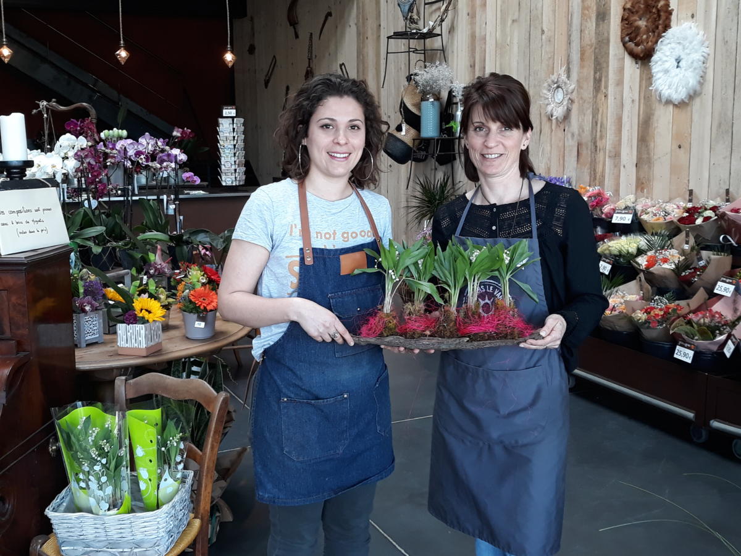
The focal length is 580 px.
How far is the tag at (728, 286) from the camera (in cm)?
348.0
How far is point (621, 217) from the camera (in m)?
4.32
